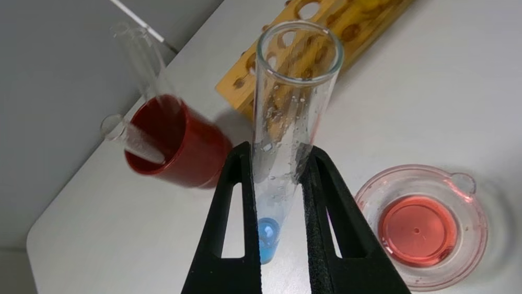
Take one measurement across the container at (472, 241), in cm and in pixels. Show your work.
Real size ≈ 9.2 cm
Opposite edges: (403, 165), (471, 274)
Size in the image = √((471 - 403)² + (274 - 165)²) = 128 px
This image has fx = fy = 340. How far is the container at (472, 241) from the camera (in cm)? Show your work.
Depth = focal length · real size / size in the image = 340 · 9.2 / 128 = 24.4 cm
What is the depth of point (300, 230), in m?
0.32
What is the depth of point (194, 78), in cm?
44.2
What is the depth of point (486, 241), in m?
0.24
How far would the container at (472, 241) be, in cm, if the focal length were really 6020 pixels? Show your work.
Depth = focal length · real size / size in the image = 6020 · 9.2 / 128 = 432.7 cm
